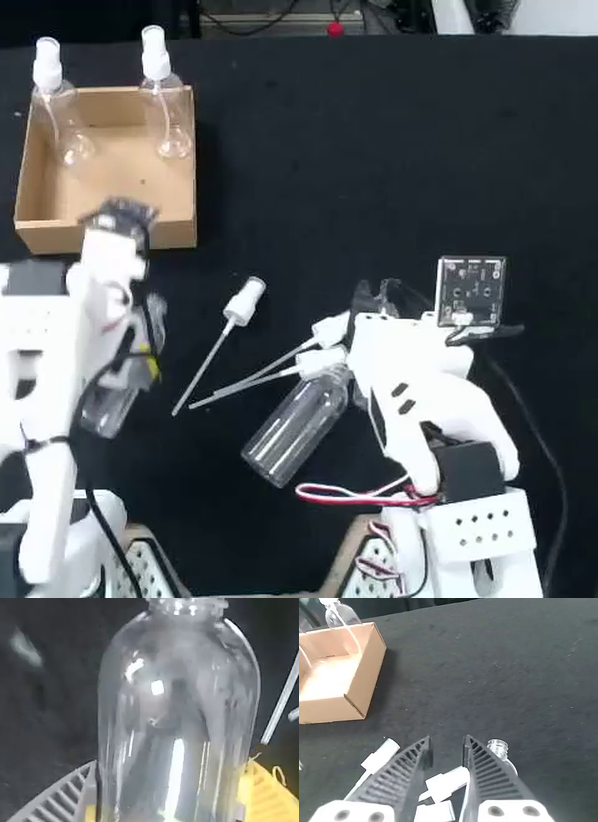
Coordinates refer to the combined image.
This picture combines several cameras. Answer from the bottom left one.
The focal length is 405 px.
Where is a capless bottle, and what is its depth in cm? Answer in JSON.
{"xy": [177, 677], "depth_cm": 11.0}
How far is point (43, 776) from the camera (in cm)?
18.5
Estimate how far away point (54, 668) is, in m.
0.167
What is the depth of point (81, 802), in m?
0.113
